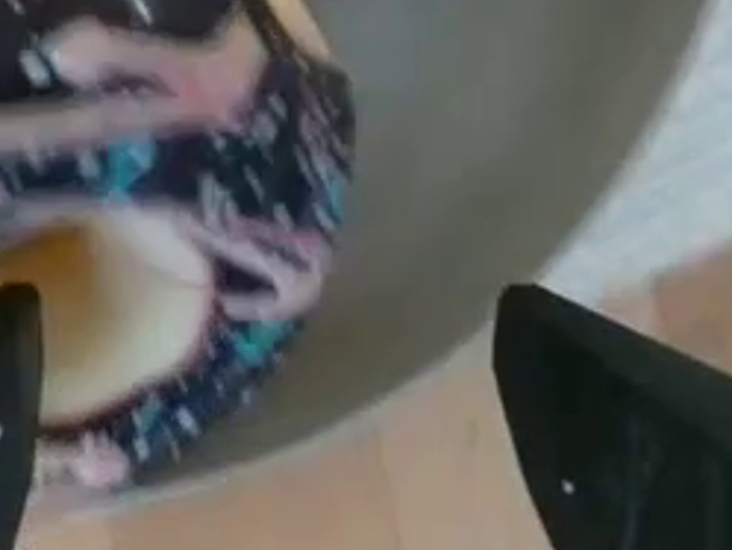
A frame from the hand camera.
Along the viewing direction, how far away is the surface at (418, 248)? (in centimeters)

13.1 cm

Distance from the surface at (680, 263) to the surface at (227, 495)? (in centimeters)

7.8 cm

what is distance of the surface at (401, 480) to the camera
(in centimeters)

15.7 cm

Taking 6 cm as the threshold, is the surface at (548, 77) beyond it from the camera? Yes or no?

Yes

